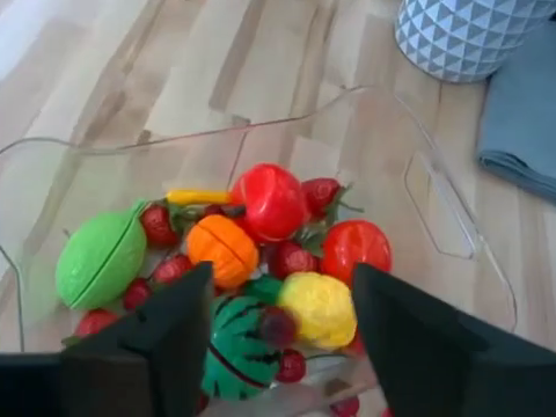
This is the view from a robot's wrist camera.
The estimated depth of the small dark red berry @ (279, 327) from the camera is 224 millimeters.
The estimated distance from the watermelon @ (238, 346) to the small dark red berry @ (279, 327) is 31 millimeters.
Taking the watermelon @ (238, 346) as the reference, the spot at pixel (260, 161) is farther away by 127 millimeters.
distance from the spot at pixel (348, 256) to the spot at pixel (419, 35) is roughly 265 millimeters
